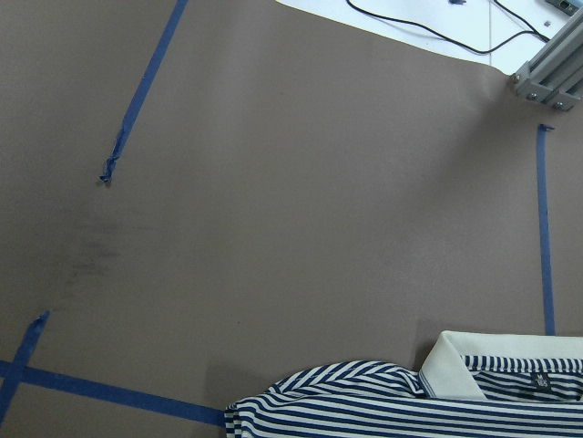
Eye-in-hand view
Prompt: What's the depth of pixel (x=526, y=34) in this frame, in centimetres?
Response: around 68.0 cm

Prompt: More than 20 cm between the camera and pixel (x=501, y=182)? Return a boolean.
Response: true

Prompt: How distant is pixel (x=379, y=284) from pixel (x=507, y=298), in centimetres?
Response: around 11.8 cm

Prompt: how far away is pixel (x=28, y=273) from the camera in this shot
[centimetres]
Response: around 30.5 cm

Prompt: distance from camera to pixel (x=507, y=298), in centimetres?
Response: around 37.0 cm

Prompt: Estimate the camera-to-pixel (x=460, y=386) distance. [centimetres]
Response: around 32.3 cm

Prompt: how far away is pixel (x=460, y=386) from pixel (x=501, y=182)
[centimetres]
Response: around 20.4 cm

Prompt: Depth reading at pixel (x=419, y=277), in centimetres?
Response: around 36.2 cm

